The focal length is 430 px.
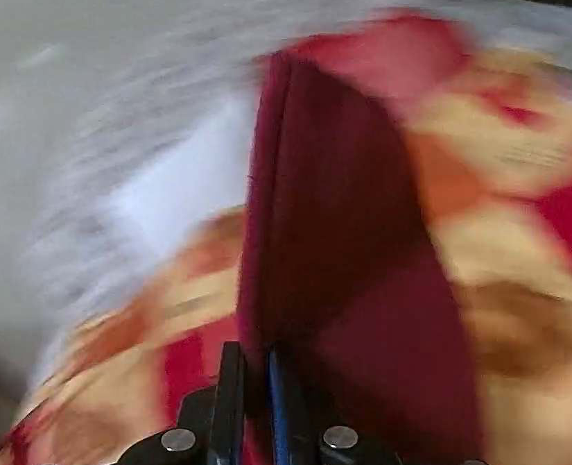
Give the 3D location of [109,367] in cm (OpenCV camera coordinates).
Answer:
(-24.9, 19.2, 55.2)

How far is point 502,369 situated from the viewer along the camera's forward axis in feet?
0.870

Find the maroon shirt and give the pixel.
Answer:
(340,225)

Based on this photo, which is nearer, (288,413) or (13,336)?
(288,413)

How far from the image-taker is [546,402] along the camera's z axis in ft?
0.735

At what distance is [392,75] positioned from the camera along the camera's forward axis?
2.255 feet

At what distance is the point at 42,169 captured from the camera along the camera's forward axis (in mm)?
1225

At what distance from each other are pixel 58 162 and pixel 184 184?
39.8cm

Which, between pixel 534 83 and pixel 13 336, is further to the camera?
pixel 13 336

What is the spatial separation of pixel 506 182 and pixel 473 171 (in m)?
0.046

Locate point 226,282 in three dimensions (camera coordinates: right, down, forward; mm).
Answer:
(-76, 63, 542)

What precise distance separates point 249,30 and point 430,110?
1.472 feet

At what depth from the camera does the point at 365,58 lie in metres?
0.724

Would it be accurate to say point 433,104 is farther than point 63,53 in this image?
No

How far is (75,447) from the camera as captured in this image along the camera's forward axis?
0.500 m

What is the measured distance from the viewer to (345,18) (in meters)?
0.811

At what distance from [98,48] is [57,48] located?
0.134 metres

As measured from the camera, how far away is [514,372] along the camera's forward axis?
0.842 feet
